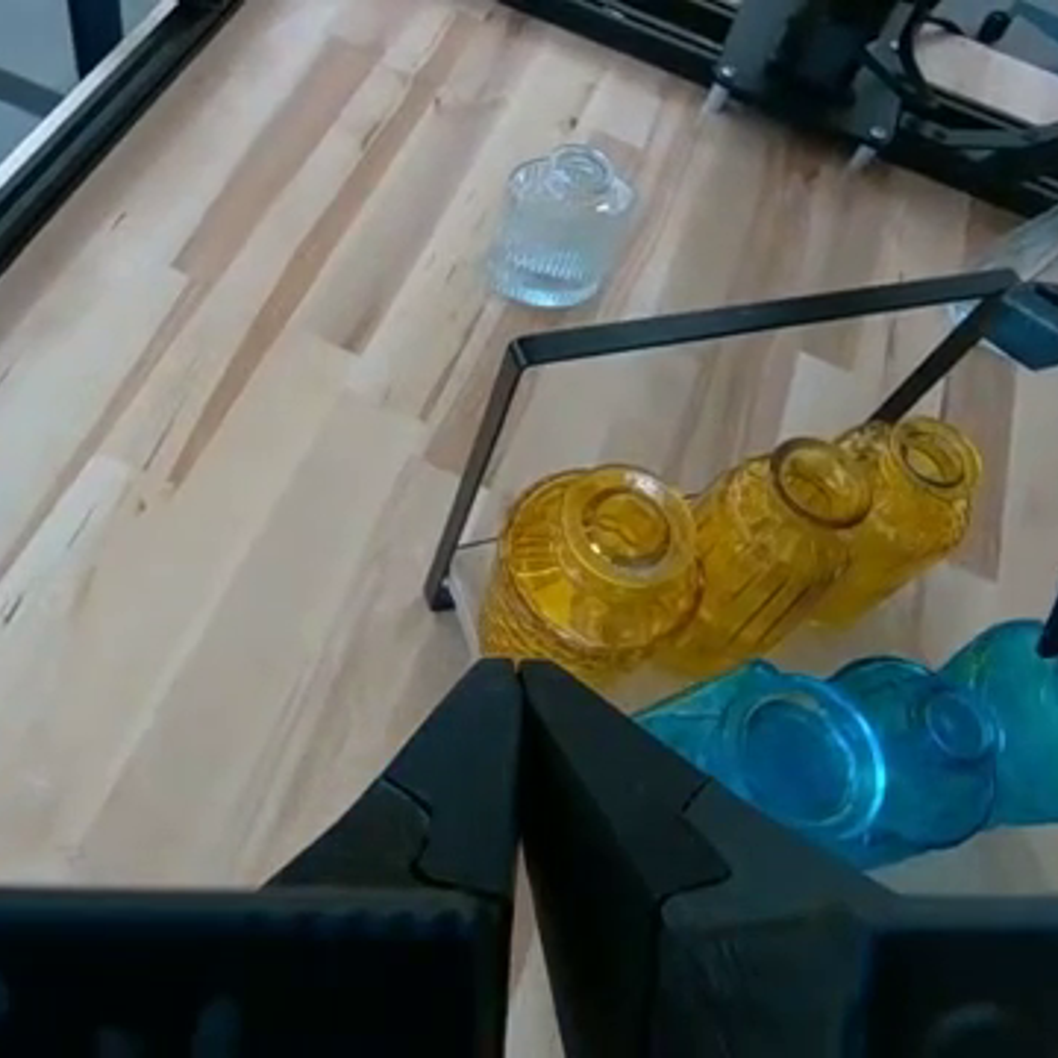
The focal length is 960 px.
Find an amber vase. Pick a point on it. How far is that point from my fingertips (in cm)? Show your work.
Where the fingertips would meet: pixel (526, 703), depth: about 11.0 cm
Amber vase: pixel (592, 592), depth: about 30.7 cm
Ahead = object depth - fingertip depth = 30.7 - 11.0 = 19.7 cm
Right of the fingertips: about 3.9 cm
Down from the fingertips: about -0.1 cm
Total distance = sqrt(ahead^2 + right^2 + down^2) = sqrt(19.7^2 + 3.9^2 + (-0.1)^2) = 20.1 cm
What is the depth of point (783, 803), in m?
0.25
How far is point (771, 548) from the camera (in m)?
0.32
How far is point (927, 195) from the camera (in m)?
0.65
